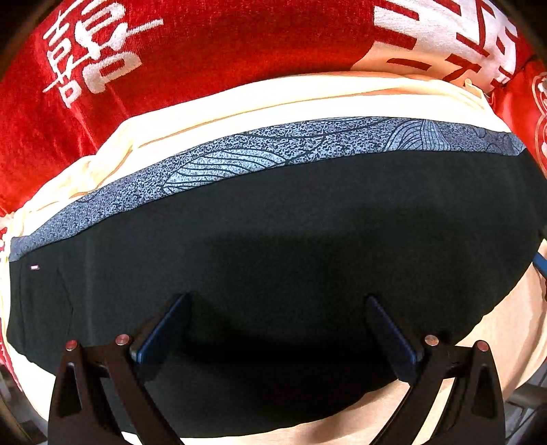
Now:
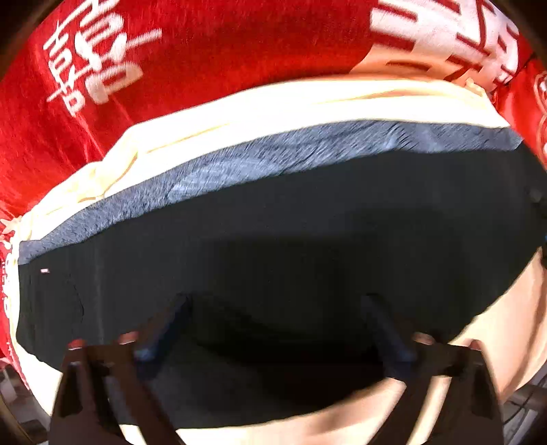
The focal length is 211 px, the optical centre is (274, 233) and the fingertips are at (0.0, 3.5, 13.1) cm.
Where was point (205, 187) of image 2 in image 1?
[203, 178]
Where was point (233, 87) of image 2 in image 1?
[233, 80]
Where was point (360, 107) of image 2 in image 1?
[362, 103]
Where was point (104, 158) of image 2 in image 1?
[97, 151]
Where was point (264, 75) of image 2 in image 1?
[265, 68]
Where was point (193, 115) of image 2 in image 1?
[192, 106]
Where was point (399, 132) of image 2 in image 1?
[407, 130]
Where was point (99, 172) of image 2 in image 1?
[92, 165]
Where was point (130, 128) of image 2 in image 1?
[125, 121]
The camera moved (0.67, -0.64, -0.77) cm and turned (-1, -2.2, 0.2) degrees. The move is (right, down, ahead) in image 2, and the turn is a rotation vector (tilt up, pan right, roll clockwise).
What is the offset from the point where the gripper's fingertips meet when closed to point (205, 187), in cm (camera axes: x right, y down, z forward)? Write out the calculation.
Same point in image 1: (203, 178)
Lens distortion: small
With the camera's turn undone = (203, 178) rotated by (1, 2.2, -0.2) degrees = (211, 175)
Shift in y = 175 − 187 = -12 px
Pixels from centre = 175 − 233 = -58 px
Depth = (focal length × move down − pixels from centre × move ahead) ÷ shift = (211 × (-0.64) − (-58) × (-0.77)) ÷ (-12) = (-135.04 − 44.66) ÷ (-12) = -179.7 ÷ (-12) = 15.0 cm
Right of the camera ≈ -5.1 cm
Down from the camera ≈ -3.4 cm
From the fingertips = (right, down, depth) − fingertips = (-5.1, -3.4, 15.0) − (0.0, 3.5, 13.1) = (-5.1, -6.9, 1.9) cm
Between the fingers? no
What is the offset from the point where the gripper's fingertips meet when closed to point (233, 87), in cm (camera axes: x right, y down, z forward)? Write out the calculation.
Same point in image 1: (233, 80)
Lens distortion: too large to triangulate
Estimated depth ≈ 14.9 cm
Right of the camera ≈ -3.5 cm
Down from the camera ≈ -12.7 cm
From the fingertips = (right, down, depth) − fingertips = (-3.5, -12.7, 14.9) − (0.0, 3.5, 13.1) = (-3.5, -16.2, 1.8) cm
Between the fingers? no
